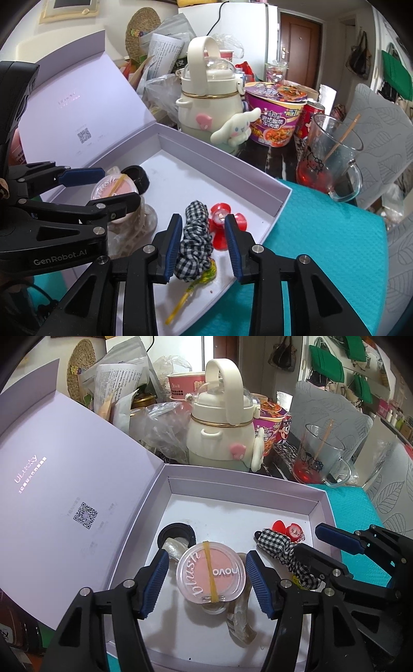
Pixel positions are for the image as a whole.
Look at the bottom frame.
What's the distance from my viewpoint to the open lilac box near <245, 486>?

19.4 cm

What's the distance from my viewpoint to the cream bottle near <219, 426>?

15.8 cm

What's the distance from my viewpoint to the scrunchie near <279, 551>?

15.5 cm

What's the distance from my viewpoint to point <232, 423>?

15.2 cm

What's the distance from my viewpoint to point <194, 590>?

9.9 cm

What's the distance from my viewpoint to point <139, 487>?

15.7 cm

